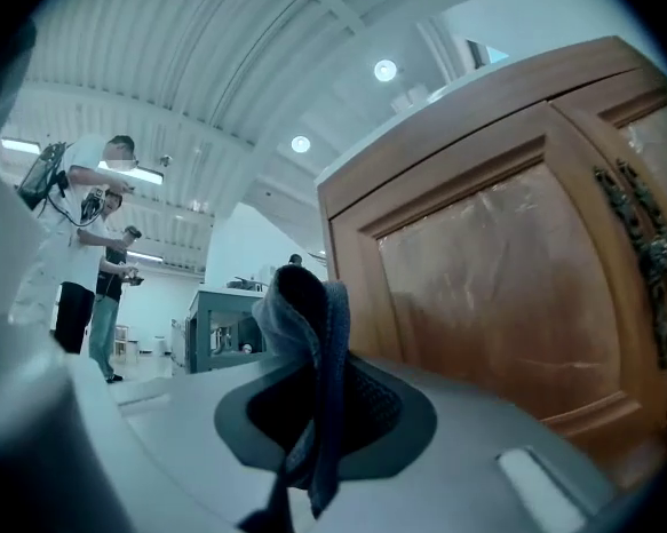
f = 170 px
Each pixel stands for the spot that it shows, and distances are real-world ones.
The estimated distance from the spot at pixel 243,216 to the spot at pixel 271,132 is 2.80 m.
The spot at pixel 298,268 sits 0.09 m from the camera.
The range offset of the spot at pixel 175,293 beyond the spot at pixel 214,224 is 1.34 m.
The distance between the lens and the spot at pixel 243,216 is 3.97 m.
